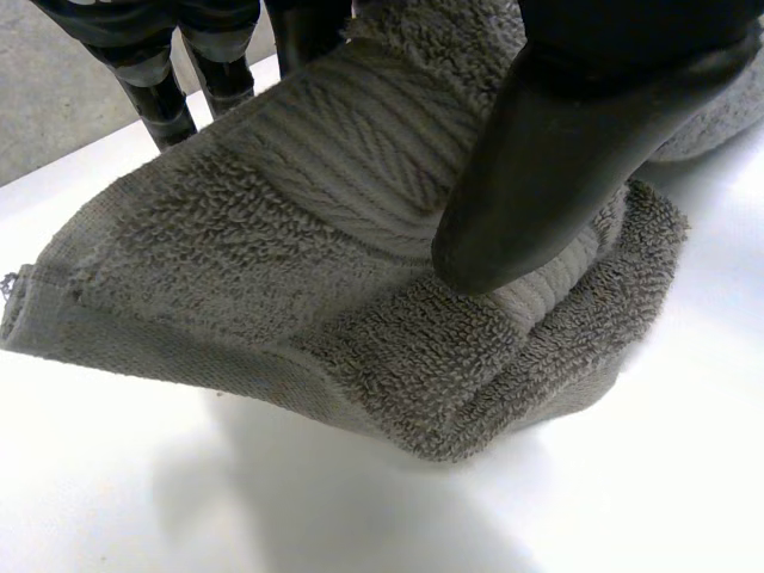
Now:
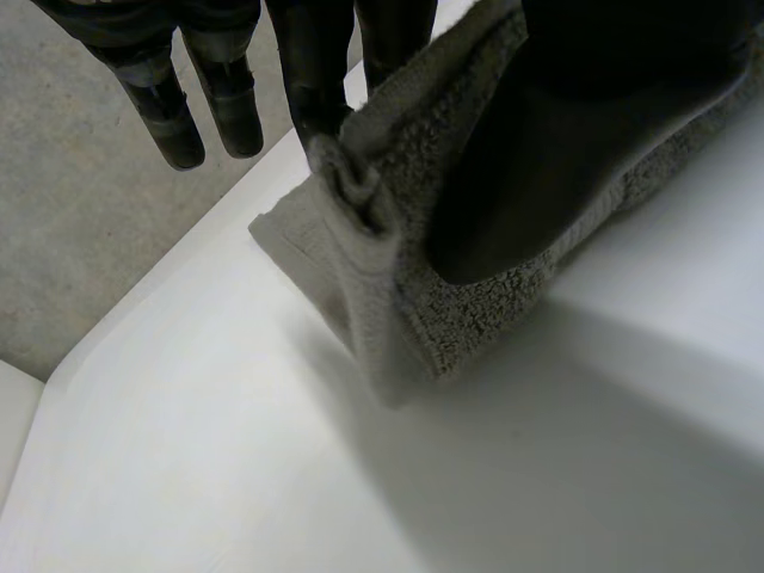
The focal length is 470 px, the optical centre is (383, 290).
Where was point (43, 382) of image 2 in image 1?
out of view
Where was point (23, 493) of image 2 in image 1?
out of view
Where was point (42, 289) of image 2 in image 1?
out of view
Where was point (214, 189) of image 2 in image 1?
[31, 157]
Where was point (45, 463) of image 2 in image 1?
out of view
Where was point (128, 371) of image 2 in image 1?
out of view
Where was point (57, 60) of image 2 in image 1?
out of view
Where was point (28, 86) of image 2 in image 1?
out of view
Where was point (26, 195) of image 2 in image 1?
out of view
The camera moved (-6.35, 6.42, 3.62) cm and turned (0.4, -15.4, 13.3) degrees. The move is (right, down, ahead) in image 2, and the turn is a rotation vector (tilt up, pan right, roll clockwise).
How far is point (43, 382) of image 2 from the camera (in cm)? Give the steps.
Match in image 1: out of view, so can't triangulate
Estimated depth ≈ 60.4 cm
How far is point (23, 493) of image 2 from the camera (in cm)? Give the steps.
Match in image 1: out of view, so can't triangulate
Estimated depth ≈ 40.5 cm
